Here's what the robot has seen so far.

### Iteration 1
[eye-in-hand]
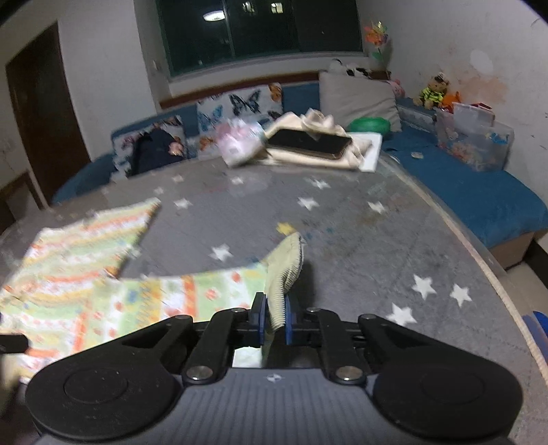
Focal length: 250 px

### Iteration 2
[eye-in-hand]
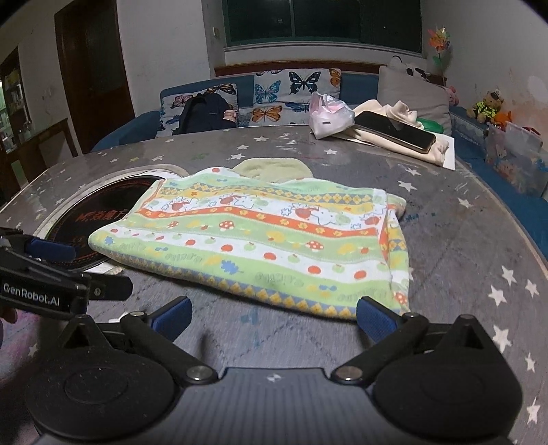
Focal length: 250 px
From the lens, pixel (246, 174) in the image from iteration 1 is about 43.3 cm away.
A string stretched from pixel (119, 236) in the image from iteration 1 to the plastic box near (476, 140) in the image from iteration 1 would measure 143.7 cm.
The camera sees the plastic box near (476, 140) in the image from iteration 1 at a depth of 89.3 cm.
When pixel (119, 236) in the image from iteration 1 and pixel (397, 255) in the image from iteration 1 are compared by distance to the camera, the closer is pixel (397, 255) in the image from iteration 1.
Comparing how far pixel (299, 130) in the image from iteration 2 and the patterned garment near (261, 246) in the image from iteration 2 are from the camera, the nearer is the patterned garment near (261, 246) in the image from iteration 2.
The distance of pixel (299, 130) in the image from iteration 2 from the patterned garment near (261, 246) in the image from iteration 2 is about 38.5 cm.
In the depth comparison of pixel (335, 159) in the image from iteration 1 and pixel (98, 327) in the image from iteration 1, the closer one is pixel (98, 327) in the image from iteration 1.
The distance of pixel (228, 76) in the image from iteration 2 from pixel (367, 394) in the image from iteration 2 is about 216.8 cm.
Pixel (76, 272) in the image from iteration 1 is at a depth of 28.0 cm.
